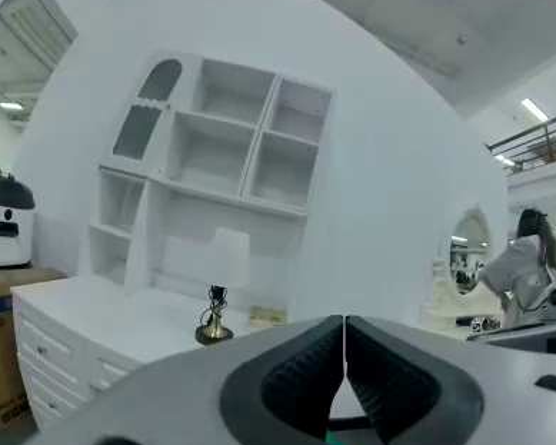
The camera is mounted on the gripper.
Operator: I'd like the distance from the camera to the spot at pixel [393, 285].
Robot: 41.5 in
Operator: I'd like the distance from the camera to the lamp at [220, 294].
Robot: 28.0 in
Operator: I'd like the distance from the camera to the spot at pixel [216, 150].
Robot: 44.3 in
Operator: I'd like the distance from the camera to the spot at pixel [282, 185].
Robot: 43.5 in
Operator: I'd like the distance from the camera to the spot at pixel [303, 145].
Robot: 35.7 in
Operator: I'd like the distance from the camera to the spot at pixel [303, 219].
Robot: 34.5 in
